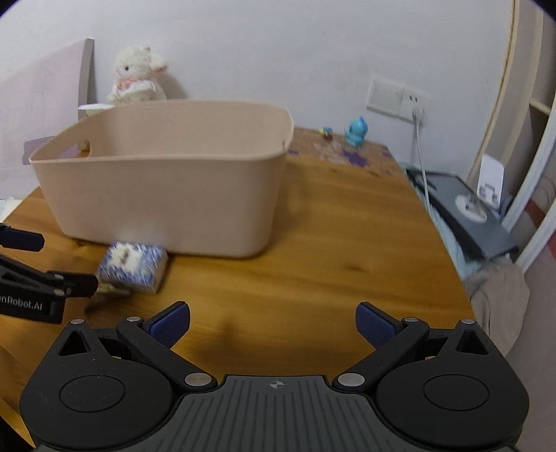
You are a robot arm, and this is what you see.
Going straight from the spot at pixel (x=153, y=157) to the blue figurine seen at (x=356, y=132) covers 0.493 m.
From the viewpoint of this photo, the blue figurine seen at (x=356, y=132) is 0.532 m away.
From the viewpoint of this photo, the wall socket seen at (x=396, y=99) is 0.525 m away.
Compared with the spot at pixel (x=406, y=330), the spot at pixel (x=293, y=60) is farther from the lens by 0.415 m.
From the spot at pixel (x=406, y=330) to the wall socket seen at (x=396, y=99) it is 0.643 m.
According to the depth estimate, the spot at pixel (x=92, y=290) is 0.184 m from the camera.
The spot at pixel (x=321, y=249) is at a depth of 0.287 m.
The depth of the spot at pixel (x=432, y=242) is 0.323 m.
